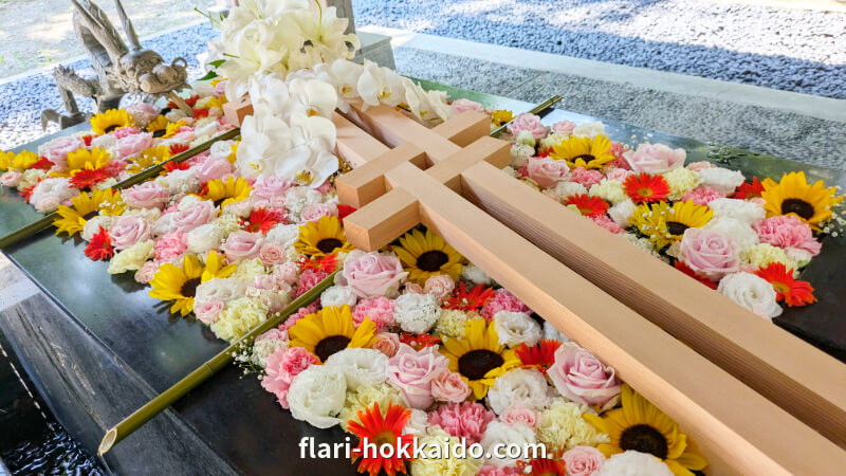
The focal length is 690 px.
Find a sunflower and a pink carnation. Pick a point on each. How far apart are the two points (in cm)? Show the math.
Sunflower: at (186, 280), depth ≈ 81.6 cm
Pink carnation: at (788, 234), depth ≈ 76.1 cm
Offset in the image plane ≈ 68.9 cm
Depth offset = 81.6 - 76.1 = 5.5 cm
Distance = sqrt(offset in the image plane^2 + depth offset^2) = sqrt(68.9^2 + 5.5^2) = 69.1 cm
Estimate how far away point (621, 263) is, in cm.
66.3
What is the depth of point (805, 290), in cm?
70.2
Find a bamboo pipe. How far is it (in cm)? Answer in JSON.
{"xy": [205, 370], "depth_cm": 69.2}
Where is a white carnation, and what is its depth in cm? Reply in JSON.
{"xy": [360, 366], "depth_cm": 67.1}
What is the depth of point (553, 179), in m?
0.911
